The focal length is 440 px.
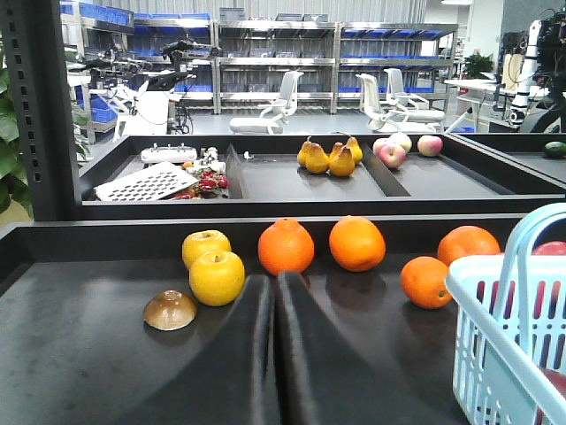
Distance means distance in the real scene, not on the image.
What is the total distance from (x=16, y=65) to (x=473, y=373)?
0.754 metres

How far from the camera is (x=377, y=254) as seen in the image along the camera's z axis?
0.721 meters

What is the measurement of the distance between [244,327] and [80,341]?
557mm

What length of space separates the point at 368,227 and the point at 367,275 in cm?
8.6

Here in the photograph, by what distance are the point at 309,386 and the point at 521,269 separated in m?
0.334

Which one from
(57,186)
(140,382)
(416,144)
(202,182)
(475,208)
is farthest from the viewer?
(416,144)

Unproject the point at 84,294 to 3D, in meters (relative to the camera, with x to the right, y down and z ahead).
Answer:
(-0.288, 0.152, 0.670)

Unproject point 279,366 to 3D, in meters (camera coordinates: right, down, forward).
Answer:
(0.001, 0.035, 0.089)

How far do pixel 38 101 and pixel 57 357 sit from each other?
1.354ft

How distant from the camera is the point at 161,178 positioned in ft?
3.701

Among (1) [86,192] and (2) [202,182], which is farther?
(2) [202,182]

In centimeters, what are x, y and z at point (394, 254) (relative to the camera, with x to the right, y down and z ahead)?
(22.8, 11.3, 83.1)

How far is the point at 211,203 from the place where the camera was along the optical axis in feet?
2.891

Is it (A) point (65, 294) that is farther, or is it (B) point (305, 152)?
(B) point (305, 152)

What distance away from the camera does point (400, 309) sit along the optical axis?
65.1 centimetres

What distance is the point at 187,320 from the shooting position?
60.1cm

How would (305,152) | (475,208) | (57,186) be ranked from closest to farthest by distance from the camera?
(57,186) < (475,208) < (305,152)

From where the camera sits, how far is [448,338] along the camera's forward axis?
0.588m

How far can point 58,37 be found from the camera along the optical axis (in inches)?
28.78

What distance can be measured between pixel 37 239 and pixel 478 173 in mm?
1201

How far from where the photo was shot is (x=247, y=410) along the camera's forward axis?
6.1 centimetres

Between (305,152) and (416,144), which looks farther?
(416,144)

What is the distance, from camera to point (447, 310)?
25.53 inches
